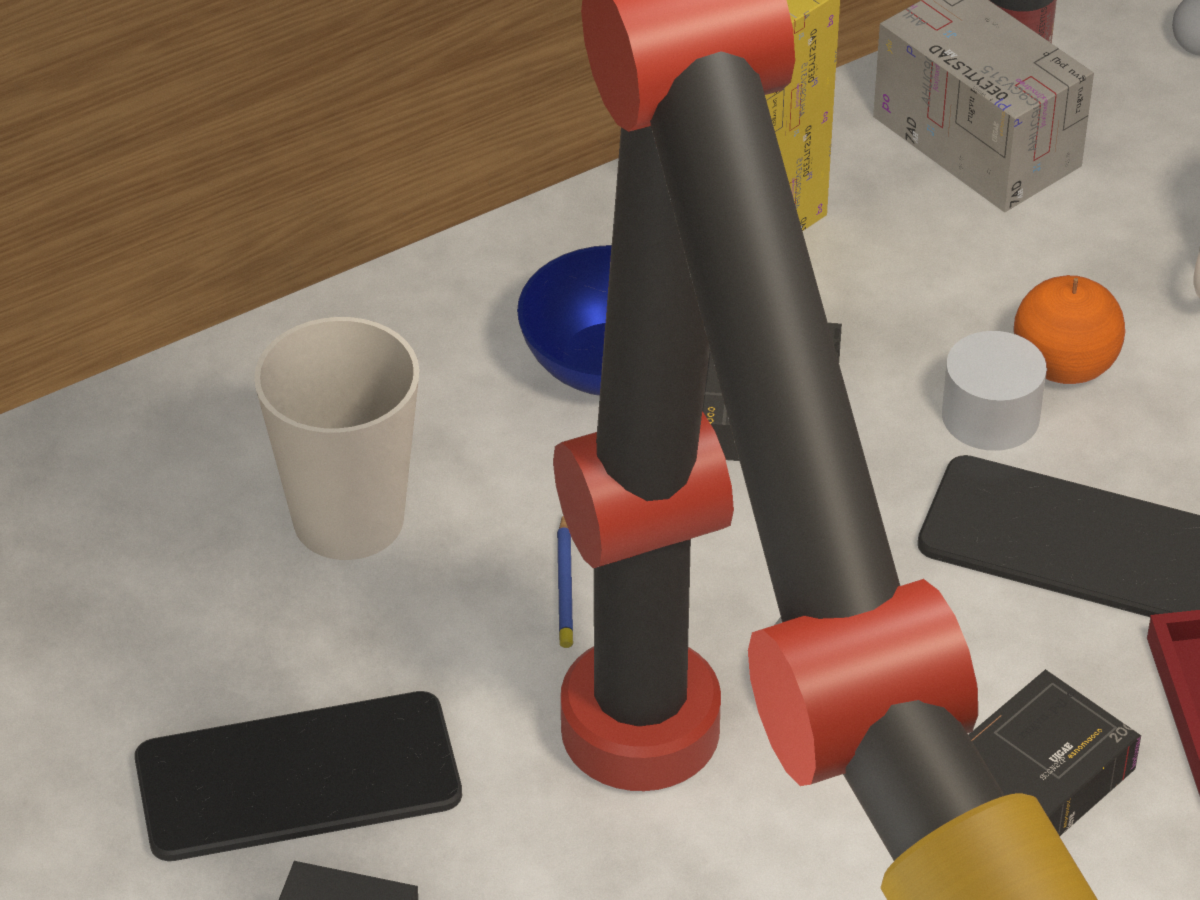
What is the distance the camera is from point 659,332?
1.509 m

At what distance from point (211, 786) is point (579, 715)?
19.1 centimetres

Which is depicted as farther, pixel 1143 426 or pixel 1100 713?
pixel 1143 426

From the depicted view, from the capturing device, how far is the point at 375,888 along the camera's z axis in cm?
165.3

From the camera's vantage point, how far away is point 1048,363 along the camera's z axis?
6.311ft

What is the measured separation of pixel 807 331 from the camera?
1.332 m

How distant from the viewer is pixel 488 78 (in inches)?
130.59

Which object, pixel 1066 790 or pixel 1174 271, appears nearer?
pixel 1066 790

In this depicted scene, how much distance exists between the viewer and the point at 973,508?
6.151 ft

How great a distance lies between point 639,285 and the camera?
1488 millimetres

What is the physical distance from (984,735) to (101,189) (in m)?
1.658

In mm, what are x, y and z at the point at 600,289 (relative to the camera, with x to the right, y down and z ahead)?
(0, -93, 1983)

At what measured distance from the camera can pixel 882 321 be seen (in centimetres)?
199.0

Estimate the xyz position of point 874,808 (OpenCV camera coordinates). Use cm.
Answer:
(10.3, 13.5, 128.2)

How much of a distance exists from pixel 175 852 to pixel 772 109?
55.5 cm

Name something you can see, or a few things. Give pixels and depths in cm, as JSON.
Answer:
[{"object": "phone", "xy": [296, 775], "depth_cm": 174.6}, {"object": "box", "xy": [1056, 749], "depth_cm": 173.0}]

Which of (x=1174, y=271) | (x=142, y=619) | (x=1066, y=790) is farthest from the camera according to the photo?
(x=1174, y=271)

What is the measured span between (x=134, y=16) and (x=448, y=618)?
168.2 centimetres
